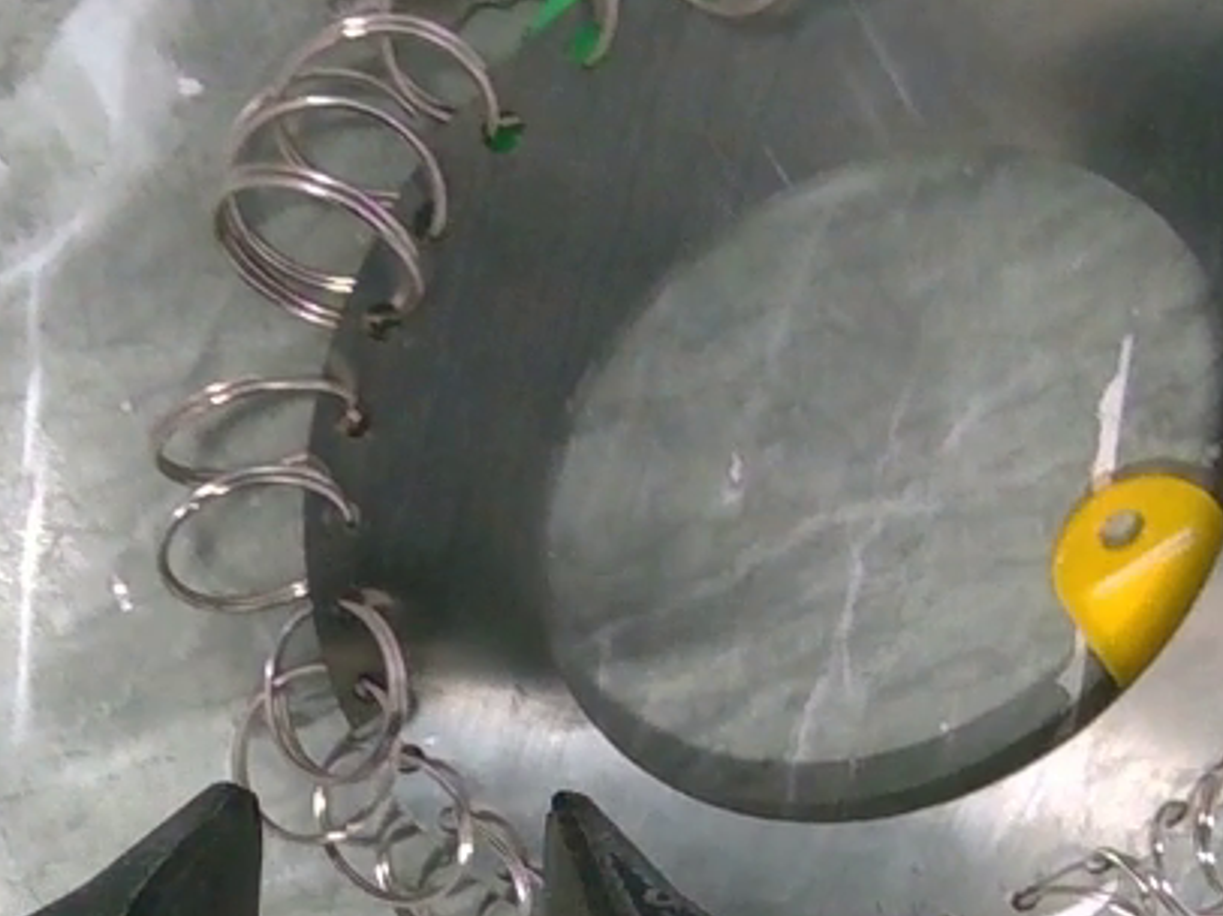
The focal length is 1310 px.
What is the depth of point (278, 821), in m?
0.18
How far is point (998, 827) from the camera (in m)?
0.18
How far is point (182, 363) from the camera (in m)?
0.14
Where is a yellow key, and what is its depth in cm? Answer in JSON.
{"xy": [1143, 534], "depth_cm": 16.7}
